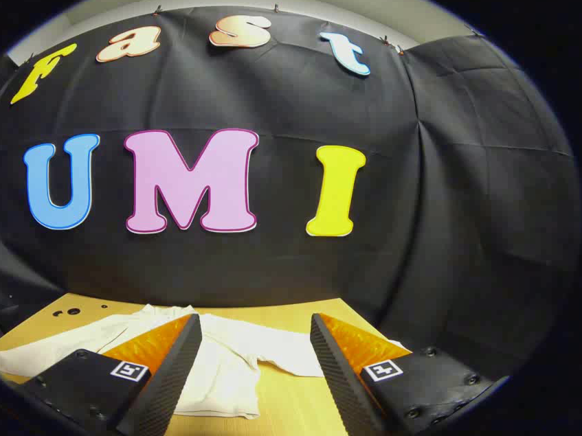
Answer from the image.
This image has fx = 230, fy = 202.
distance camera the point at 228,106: 0.514 meters
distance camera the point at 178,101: 0.465 meters
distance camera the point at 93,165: 0.404 meters
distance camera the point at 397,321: 0.737 meters
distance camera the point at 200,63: 0.457 meters
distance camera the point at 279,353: 0.421 meters
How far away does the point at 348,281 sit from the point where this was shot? 0.749 meters
